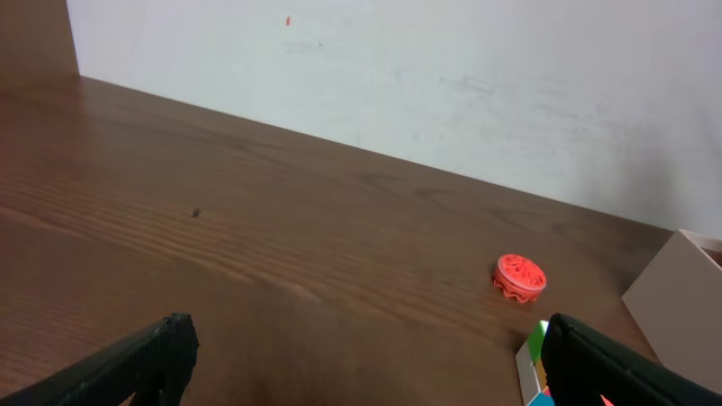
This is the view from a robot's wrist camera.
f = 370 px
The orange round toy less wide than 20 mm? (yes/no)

No.

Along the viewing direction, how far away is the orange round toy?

~377 mm.

